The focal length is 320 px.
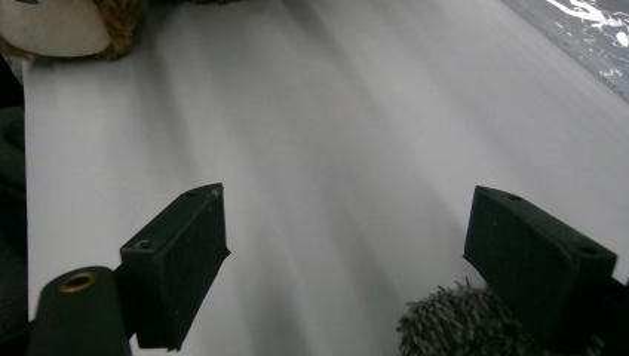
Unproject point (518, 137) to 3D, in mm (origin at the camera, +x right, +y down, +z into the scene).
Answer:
(104, -21, 163)

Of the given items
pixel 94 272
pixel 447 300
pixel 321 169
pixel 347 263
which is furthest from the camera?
pixel 321 169

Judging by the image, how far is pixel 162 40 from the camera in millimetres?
200

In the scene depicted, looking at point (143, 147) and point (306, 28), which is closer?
point (143, 147)

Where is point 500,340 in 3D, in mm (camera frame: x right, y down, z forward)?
(51, 45, 88)

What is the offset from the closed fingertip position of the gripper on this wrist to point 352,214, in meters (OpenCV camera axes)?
(0.008, 0.009, 0.029)

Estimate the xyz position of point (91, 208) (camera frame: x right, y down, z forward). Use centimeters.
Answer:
(-9.8, 1.3, 14.1)

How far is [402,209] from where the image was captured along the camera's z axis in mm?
142

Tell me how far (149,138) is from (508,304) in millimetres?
163

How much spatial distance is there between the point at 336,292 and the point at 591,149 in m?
0.146

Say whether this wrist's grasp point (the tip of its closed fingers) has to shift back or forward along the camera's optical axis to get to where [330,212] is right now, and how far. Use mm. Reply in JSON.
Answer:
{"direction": "forward", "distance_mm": 29}

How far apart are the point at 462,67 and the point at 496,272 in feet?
0.476

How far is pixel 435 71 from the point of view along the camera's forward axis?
0.188 metres

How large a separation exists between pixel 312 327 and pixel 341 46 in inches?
6.28

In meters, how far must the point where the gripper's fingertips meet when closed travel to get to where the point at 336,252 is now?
0.031

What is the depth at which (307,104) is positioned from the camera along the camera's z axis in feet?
0.572

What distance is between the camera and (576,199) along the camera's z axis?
0.145m

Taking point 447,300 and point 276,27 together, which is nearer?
point 447,300

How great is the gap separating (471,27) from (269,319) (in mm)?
213

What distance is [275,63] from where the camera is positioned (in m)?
0.191

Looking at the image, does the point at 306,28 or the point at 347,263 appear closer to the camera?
the point at 347,263

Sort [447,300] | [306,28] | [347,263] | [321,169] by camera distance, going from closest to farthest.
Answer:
[447,300] → [347,263] → [321,169] → [306,28]

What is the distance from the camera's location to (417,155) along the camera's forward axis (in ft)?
0.517

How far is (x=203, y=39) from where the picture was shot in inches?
7.94

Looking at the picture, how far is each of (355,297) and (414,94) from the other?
115mm

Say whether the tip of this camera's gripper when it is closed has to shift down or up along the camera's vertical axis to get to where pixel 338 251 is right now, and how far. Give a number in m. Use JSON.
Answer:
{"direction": "down", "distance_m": 0.024}

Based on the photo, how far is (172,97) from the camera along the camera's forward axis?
176 mm
